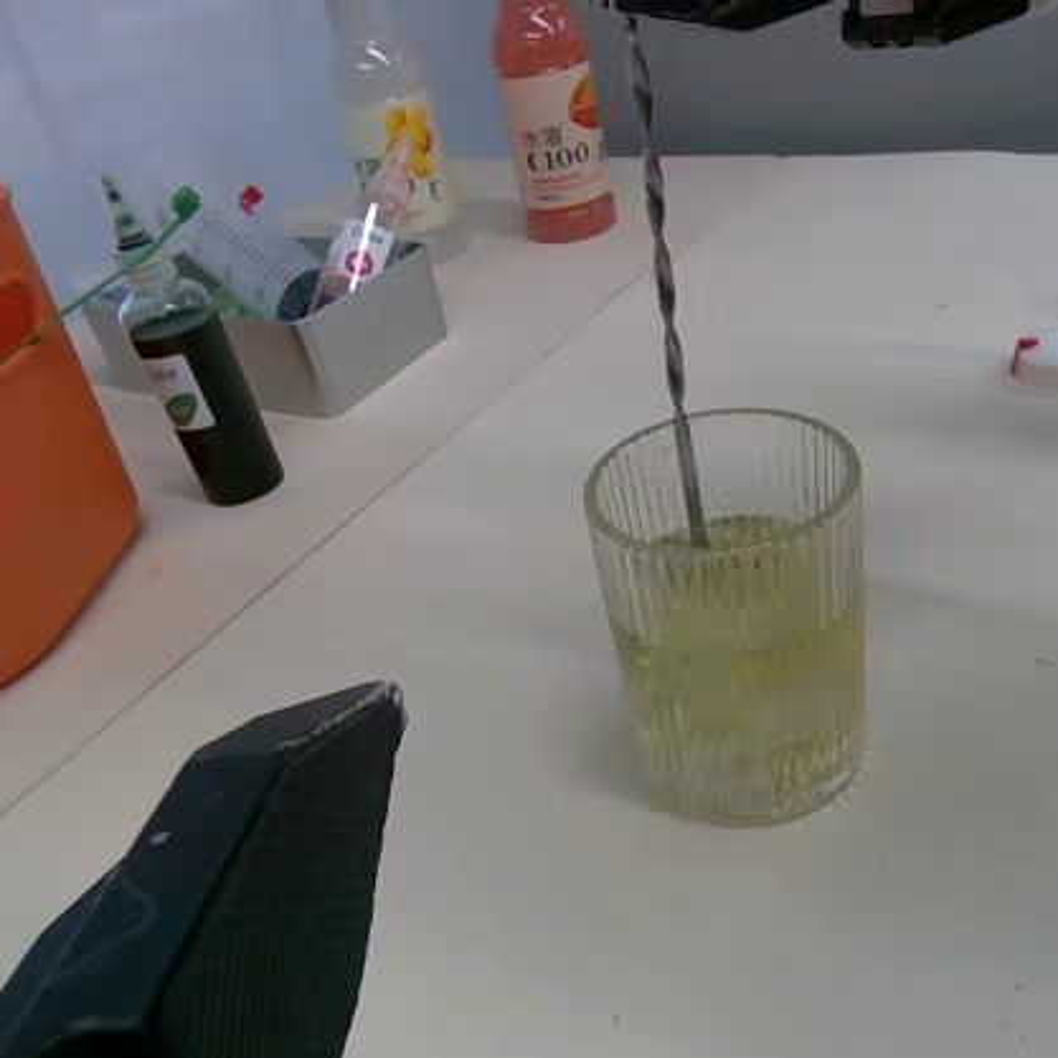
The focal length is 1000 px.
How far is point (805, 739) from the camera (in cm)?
26.8
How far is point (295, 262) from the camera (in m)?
0.560
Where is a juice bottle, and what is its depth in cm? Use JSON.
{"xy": [539, 44], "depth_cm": 61.6}
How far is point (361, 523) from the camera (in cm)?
43.5
